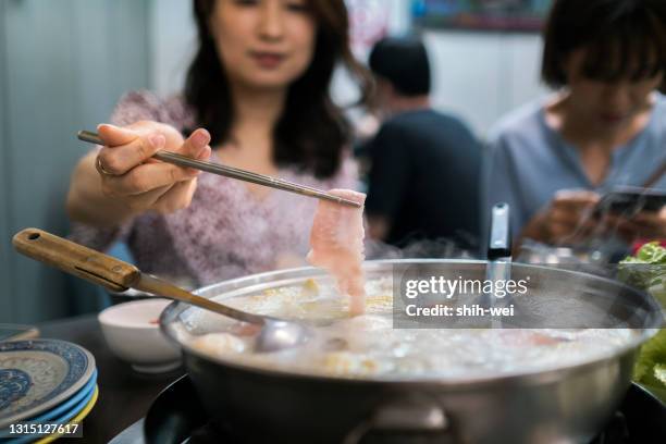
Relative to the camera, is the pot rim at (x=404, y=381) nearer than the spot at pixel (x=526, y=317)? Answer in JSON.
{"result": true}
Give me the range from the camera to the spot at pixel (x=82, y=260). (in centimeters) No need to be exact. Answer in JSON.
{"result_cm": 57}
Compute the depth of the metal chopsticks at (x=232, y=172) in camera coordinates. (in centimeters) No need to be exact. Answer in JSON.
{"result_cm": 58}
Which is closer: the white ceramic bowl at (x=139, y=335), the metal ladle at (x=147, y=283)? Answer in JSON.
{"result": "metal ladle"}
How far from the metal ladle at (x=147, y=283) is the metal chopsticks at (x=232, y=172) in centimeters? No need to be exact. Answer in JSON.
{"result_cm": 10}
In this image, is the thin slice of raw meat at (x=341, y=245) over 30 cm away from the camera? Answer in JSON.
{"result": true}
